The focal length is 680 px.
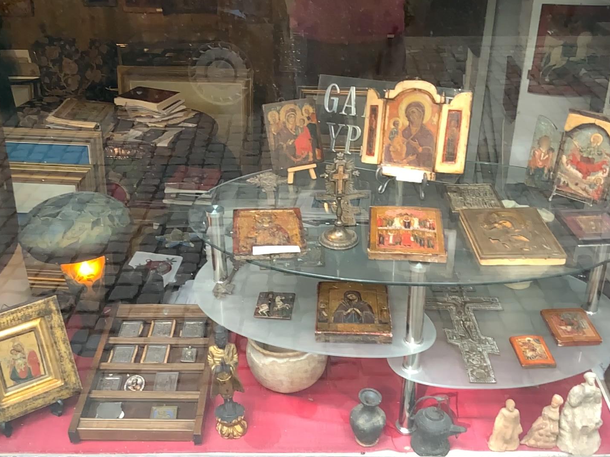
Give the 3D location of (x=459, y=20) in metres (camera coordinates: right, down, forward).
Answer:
(0.21, -0.28, 0.91)

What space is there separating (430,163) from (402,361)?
446 millimetres

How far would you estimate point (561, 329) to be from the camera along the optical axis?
1.39 meters

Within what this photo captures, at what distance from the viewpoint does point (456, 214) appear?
1205 millimetres

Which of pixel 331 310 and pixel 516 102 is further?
pixel 331 310

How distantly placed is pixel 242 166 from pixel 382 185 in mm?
459

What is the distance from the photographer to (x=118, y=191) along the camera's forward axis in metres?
1.06

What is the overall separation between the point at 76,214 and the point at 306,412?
25.3 inches

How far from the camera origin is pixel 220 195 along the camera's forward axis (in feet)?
4.51

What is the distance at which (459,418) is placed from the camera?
1.41 meters

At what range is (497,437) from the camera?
135 cm

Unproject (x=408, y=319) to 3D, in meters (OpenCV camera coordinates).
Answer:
(0.21, 0.19, 1.41)

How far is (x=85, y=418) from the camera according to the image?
140cm

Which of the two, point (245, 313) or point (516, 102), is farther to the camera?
point (245, 313)

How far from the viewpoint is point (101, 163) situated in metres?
1.02

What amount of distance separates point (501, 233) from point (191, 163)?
566 mm

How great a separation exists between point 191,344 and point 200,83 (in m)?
0.80

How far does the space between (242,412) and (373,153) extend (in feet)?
2.23

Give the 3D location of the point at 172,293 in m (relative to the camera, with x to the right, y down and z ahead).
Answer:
(-0.28, 0.14, 1.43)

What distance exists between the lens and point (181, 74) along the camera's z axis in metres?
0.95
